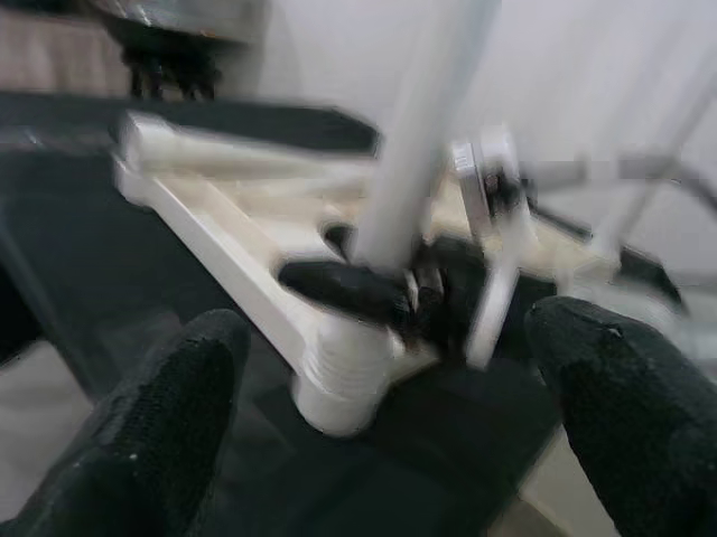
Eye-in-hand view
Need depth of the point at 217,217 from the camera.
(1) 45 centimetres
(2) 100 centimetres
(1)
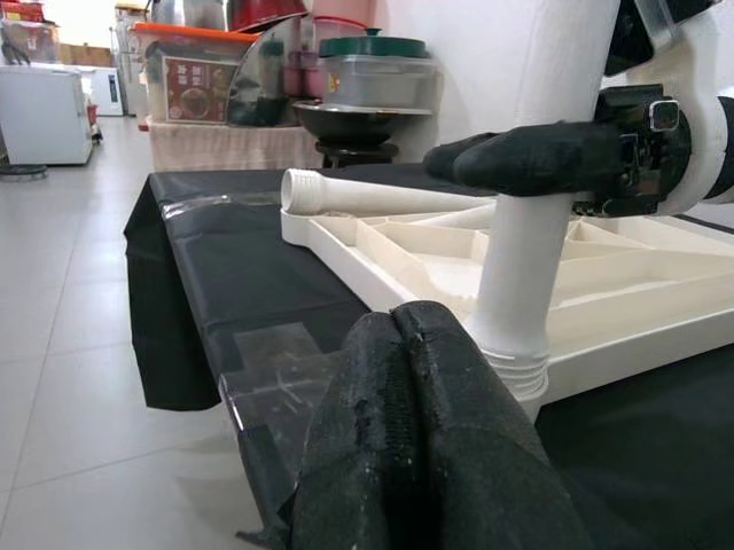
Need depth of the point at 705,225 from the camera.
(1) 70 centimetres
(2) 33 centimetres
(1)
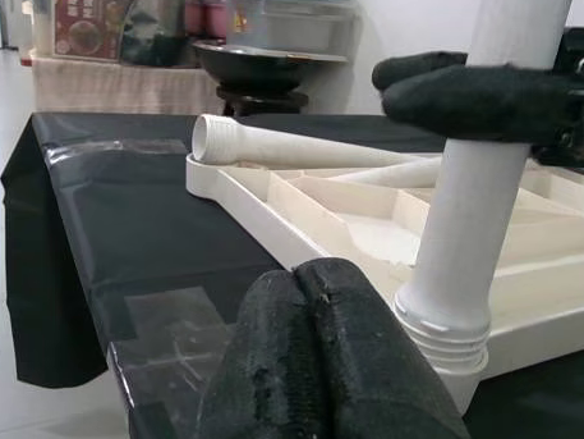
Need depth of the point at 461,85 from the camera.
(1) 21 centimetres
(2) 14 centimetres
(1)
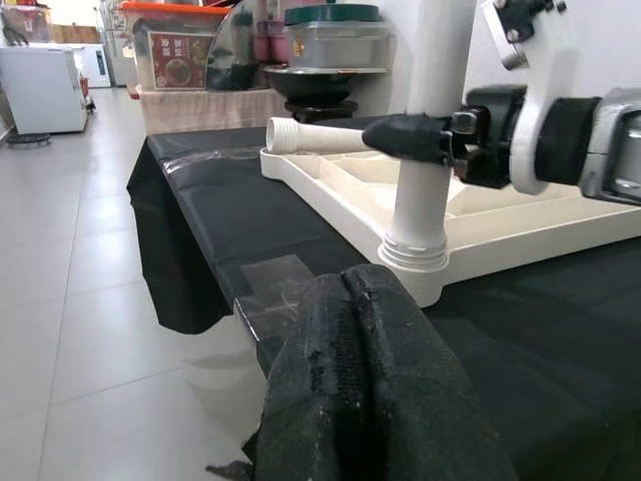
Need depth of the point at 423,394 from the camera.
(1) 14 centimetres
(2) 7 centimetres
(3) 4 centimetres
(2)
